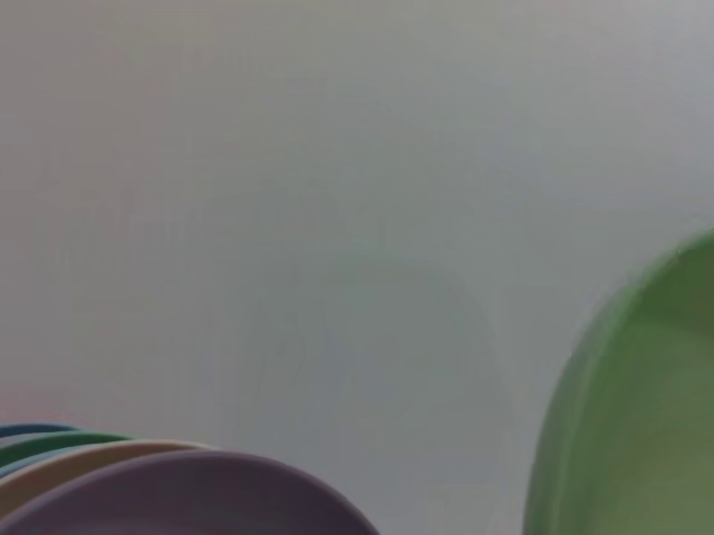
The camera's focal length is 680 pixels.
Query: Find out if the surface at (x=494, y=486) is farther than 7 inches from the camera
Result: yep
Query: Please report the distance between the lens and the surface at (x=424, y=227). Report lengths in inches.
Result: 18.0 inches
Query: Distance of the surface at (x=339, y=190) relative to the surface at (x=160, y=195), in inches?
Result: 4.4 inches
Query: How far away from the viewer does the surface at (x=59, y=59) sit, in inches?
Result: 16.0 inches
